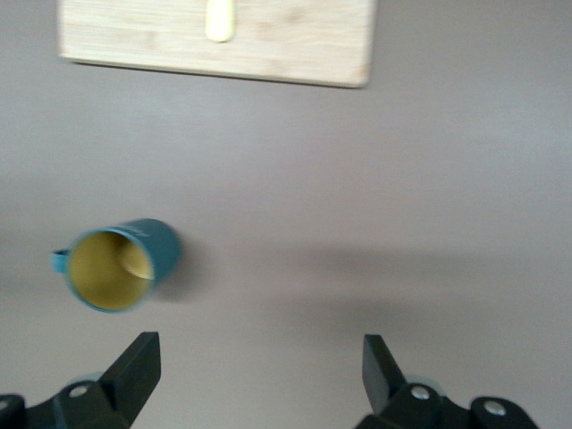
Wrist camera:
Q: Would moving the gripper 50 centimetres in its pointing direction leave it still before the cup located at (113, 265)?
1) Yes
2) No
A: 2
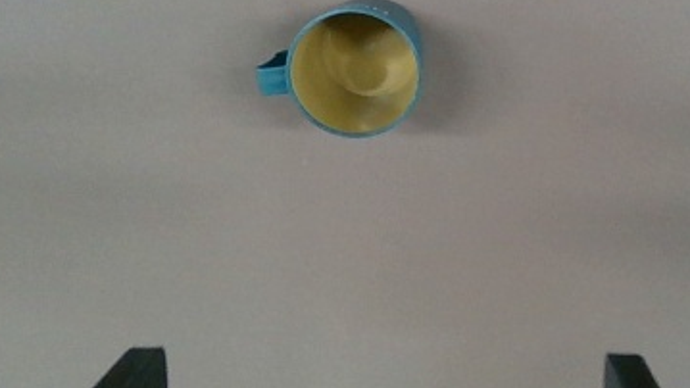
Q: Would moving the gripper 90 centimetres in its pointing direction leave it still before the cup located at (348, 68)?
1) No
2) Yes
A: 1
